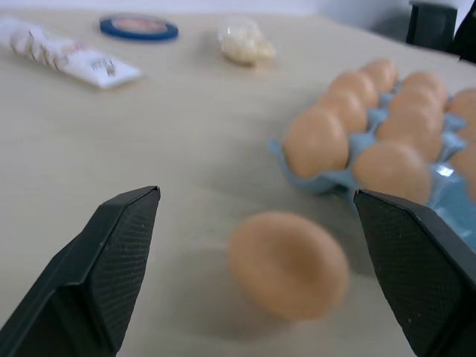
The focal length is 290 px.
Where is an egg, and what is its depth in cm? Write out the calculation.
Location: (289, 265)
Endpoints: (245, 220), (331, 306)
Size in the image = √((331 - 245)² + (306 - 220)²) = 122 px
True size ≈ 4.5 cm
Depth = focal length × true size / size in the image = 290 × 4.5 / 122 = 10.7 cm
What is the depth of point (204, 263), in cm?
13.3
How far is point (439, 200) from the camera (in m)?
0.16
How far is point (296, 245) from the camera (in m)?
0.11
